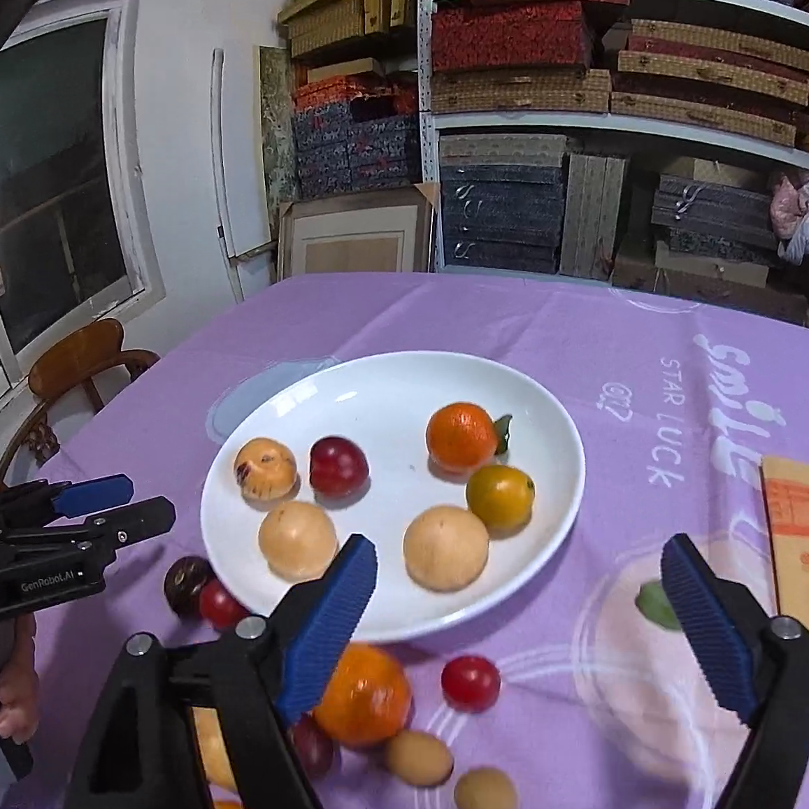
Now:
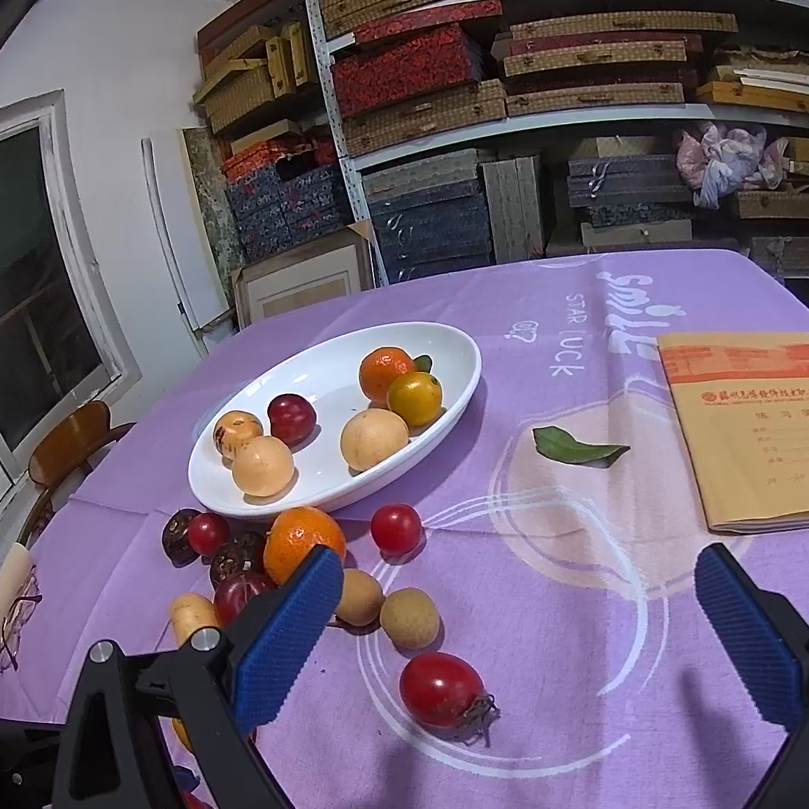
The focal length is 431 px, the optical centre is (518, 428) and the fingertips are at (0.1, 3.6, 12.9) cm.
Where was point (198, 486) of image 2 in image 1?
[211, 533]
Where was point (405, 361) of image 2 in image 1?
[485, 425]
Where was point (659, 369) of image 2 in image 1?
[759, 504]
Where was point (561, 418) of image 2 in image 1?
[658, 553]
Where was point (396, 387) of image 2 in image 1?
[481, 478]
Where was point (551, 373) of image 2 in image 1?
[648, 478]
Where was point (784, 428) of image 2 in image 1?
out of view
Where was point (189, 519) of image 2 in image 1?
[201, 579]
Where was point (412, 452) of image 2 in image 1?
[496, 589]
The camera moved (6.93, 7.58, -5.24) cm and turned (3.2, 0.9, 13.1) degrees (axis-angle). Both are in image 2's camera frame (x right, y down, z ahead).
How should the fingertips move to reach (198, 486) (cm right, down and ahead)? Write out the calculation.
Match in image 1: (211, 533)
Lens distortion: too large to triangulate
Depth ≈ 24.6 cm
Right of the camera ≈ -23.1 cm
Down from the camera ≈ 4.2 cm
Offset = (right, down, depth) - fingertips = (-23.1, 4.2, 24.6) - (0.1, 3.6, 12.9) = (-23.2, 0.6, 11.7) cm
Would closing now pinch that exact spot? no
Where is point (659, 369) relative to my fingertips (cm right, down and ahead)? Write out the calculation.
Match in image 1: (759, 504)
Lens distortion: too large to triangulate
Depth ≈ 32.8 cm
Right of the camera ≈ 11.2 cm
Down from the camera ≈ -4.7 cm
Offset = (right, down, depth) - fingertips = (11.2, -4.7, 32.8) - (0.1, 3.6, 12.9) = (11.1, -8.3, 19.9) cm
Would closing now pinch that exact spot? no
